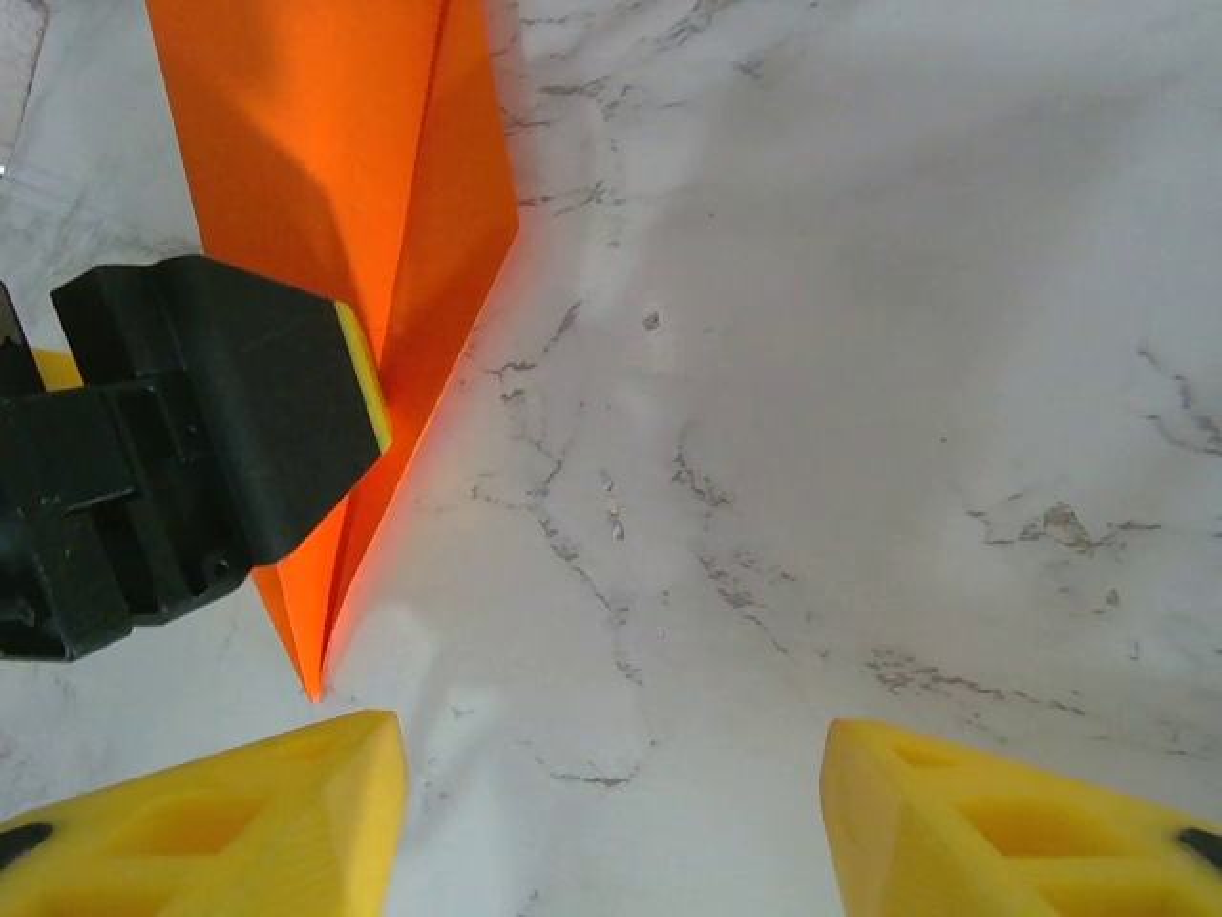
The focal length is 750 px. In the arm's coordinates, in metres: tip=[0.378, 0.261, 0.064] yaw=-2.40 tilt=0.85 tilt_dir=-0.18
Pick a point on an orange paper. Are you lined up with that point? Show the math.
Orange paper: at (337, 123)
Spot straight below the gripper: (773, 717)
Offset right in the picture ~ -0.098 m
Offset up in the picture ~ 0.141 m
Picture right, in the arm's axes = (cos(yaw), sin(yaw)) = (cos(-2.40), sin(-2.40)) = (-0.737, -0.675)
Picture up, in the arm's axes = (-sin(yaw), cos(yaw)) = (0.675, -0.737)
Move = offset right * picture right + offset up * picture up = -0.098 * (-0.737, -0.675) + 0.141 * (0.675, -0.737) = (0.167, -0.038) m
Target = tip + move = (0.378, 0.261) + (0.167, -0.038) = (0.545, 0.223) m
Length of the move = sqrt(0.167**2 + (-0.038)**2) = 0.171 m
Lined up (within 0.02 m)? 0.171 >= 0.02, so no
